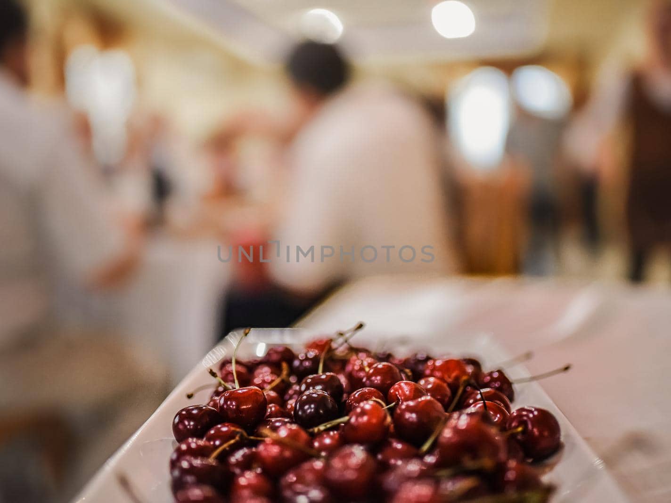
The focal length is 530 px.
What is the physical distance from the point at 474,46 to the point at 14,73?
574 cm

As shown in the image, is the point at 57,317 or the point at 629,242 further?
the point at 629,242

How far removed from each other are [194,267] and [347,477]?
4.94ft

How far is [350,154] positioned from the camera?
1.31 meters

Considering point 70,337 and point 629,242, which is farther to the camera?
point 629,242

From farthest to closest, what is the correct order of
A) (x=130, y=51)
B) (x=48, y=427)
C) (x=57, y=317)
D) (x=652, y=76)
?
1. (x=130, y=51)
2. (x=652, y=76)
3. (x=57, y=317)
4. (x=48, y=427)

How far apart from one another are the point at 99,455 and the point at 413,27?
529cm

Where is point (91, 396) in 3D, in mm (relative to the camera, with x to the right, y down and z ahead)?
(-546, 324, 1179)

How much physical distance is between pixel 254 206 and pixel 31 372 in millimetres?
1328

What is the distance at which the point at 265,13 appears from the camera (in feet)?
15.2

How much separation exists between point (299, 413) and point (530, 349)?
0.53 metres

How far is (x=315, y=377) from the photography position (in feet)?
1.24

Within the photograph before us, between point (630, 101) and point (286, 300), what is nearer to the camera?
point (286, 300)

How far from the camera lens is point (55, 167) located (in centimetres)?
124

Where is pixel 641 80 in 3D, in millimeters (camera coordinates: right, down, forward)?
(1167, -655, 2061)

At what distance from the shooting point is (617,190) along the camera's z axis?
2671 millimetres

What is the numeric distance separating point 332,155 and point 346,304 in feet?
1.42

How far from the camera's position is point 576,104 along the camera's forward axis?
6387 millimetres

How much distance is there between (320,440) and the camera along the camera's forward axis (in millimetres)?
322

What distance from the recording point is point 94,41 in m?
3.92

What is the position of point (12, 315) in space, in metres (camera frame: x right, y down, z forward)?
(-0.73, 0.14, 1.18)

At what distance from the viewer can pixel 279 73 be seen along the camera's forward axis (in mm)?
6569

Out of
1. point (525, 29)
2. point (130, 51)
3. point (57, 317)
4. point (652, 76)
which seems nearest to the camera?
point (57, 317)
